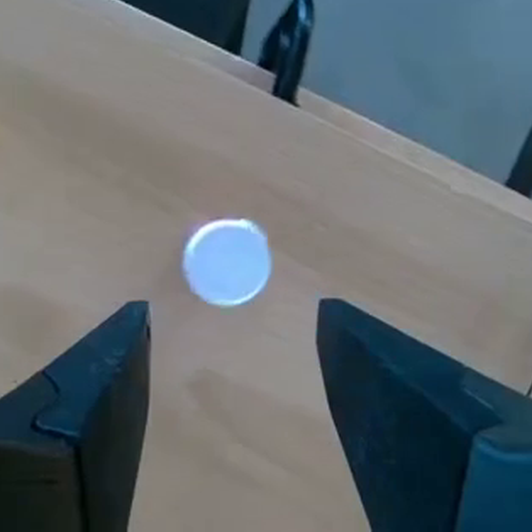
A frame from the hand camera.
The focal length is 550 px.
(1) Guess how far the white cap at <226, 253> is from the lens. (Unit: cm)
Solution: 17.0 centimeters
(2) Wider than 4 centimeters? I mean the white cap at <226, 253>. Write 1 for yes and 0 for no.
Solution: 0
